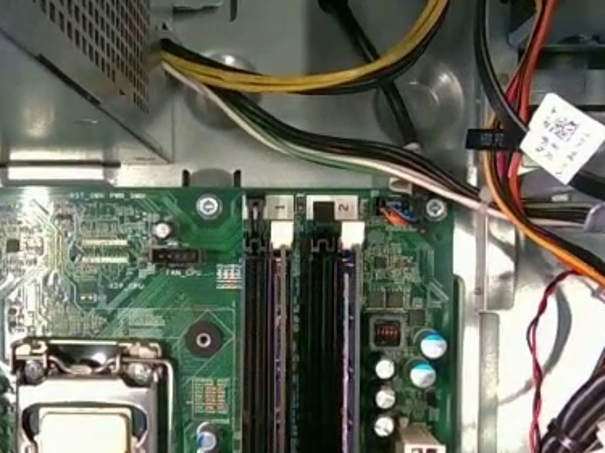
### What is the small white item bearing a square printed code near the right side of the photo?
A label attached to a cable

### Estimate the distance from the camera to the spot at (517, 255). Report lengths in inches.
~8.6 inches

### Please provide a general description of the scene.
The photo shows the interior of a metal computer case viewed from above. A green circuit board occupies the lower part, while bundles of multicoloured cables run across the upper part and down the right side. A perforated metal housing is visible in the upper left corner.

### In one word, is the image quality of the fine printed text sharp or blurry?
Blurry

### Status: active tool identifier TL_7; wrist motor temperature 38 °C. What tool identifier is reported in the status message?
TL_7

